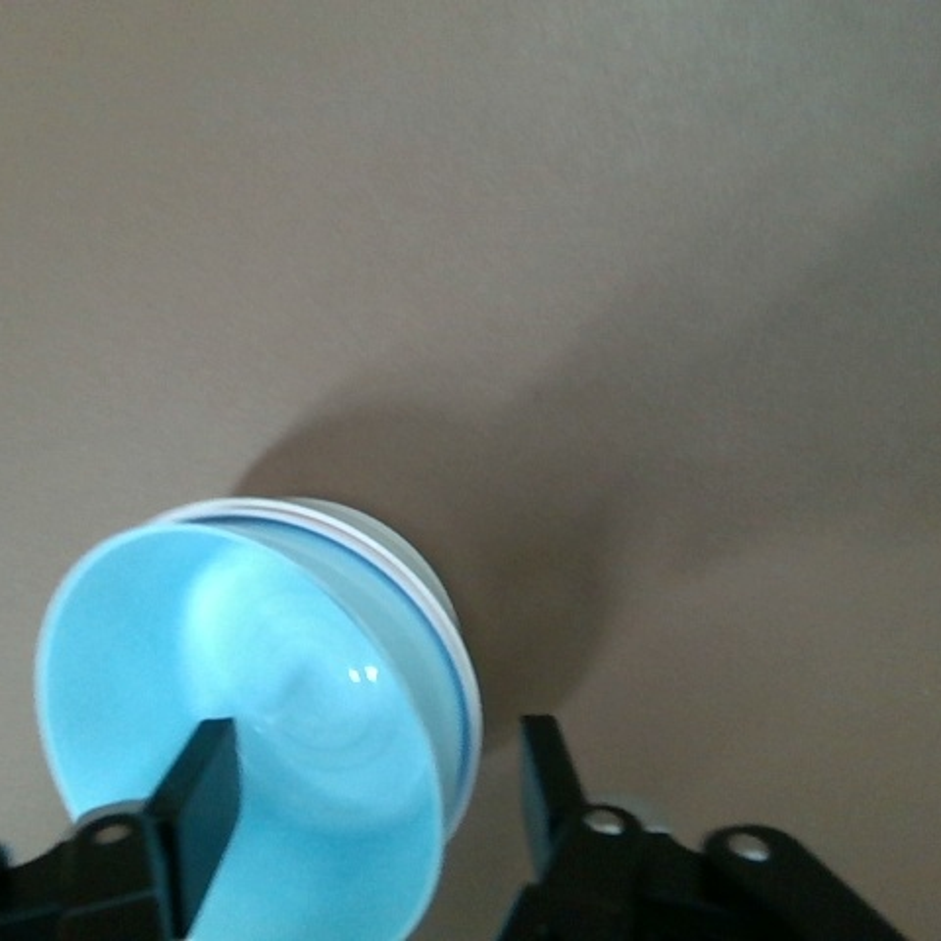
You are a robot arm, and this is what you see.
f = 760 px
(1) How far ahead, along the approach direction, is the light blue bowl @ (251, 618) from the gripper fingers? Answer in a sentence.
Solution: The forward offset of the light blue bowl @ (251, 618) from the gripper's fingertips along the approach axis is 6 centimeters.
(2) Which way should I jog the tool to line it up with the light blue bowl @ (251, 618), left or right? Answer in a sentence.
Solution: Relative to my fingers, the light blue bowl @ (251, 618) is on my left.
